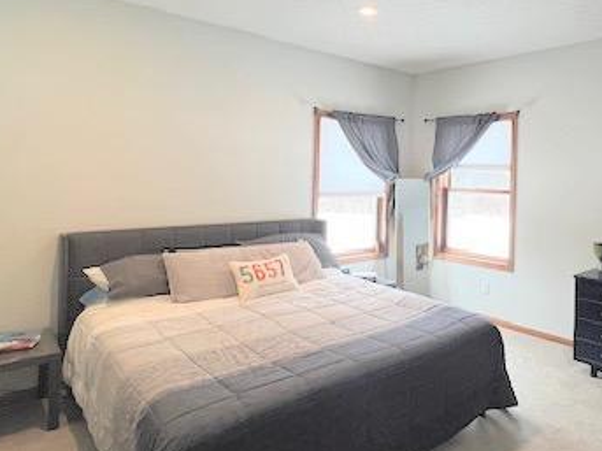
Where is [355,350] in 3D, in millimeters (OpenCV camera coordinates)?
(292, 600, 2323)

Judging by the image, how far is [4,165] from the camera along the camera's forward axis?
10.7 ft

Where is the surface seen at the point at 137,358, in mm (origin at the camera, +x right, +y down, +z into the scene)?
(-689, 585, 2388)

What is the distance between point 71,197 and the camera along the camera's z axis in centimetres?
345

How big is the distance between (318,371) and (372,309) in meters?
0.88

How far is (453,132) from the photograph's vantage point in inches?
175

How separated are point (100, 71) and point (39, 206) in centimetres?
96

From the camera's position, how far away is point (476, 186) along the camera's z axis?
4.50 m

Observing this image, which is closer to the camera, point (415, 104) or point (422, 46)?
point (422, 46)

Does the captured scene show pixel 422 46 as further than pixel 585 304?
Yes

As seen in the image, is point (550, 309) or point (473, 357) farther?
point (550, 309)

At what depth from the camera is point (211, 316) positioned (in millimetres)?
2943

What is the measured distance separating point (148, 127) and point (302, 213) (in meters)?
1.49

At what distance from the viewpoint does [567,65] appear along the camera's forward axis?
346 cm

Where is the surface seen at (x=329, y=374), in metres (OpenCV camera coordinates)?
(0.15, 0.64, 2.10)

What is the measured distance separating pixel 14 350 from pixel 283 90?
2.59 m

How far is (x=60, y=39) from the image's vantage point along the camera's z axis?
3.31 m

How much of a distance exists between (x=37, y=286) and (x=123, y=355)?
1.29 meters

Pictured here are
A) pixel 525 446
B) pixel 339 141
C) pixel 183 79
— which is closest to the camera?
pixel 525 446

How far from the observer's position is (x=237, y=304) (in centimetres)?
318

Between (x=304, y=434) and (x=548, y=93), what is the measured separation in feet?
11.1

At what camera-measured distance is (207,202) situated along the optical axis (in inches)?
155

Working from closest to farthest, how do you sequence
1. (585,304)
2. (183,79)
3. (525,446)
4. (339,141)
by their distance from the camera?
(525,446) → (585,304) → (183,79) → (339,141)
